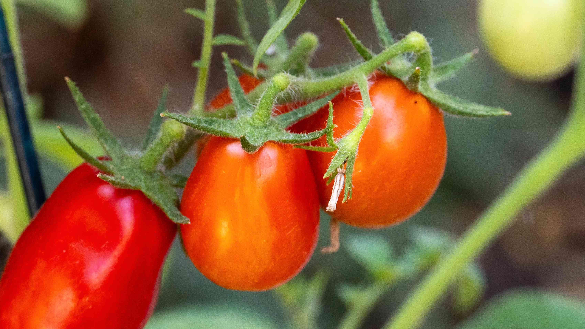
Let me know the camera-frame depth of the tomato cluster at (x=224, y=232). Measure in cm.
22.5
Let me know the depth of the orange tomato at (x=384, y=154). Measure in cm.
23.0
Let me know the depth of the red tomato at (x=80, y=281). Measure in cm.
22.9
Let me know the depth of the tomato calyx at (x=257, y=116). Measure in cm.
21.8
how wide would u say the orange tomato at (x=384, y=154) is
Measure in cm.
3.6
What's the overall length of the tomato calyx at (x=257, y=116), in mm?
38
